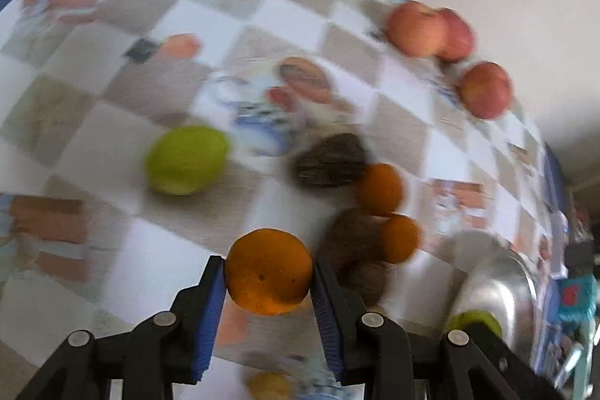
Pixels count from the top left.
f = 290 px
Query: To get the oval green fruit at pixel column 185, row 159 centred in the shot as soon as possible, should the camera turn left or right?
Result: Left.
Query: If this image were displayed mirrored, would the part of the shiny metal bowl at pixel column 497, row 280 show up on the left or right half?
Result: Left.
